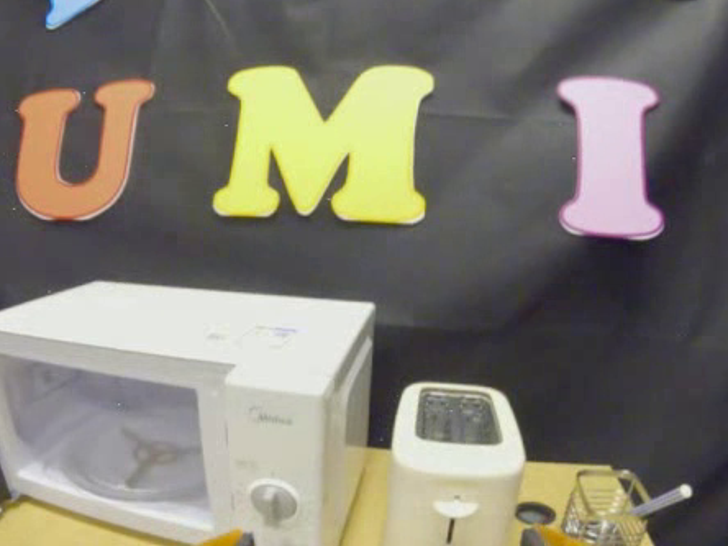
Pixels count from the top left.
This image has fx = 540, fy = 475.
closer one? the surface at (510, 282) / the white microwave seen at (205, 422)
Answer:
white microwave seen at (205, 422)
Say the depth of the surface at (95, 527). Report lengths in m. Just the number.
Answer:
0.490
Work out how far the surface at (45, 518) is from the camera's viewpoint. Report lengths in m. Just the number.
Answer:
0.487
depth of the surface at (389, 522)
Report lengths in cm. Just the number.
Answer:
46.2
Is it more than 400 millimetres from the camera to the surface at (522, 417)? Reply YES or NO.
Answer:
YES
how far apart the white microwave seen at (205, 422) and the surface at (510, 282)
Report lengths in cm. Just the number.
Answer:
54.4
